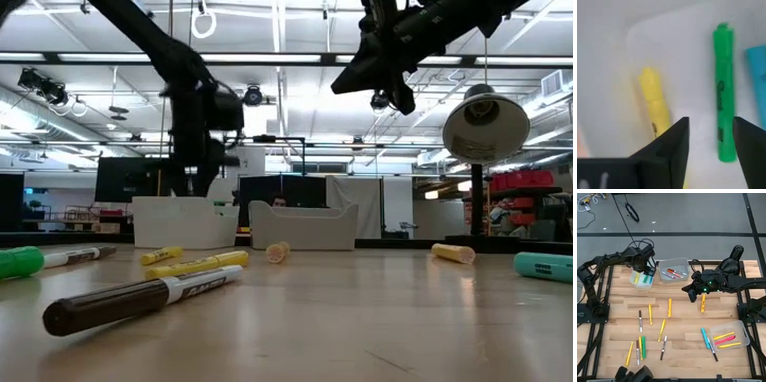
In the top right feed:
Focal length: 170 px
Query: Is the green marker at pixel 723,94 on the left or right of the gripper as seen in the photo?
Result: right
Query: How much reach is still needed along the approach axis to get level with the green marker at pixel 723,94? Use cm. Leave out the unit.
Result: 4
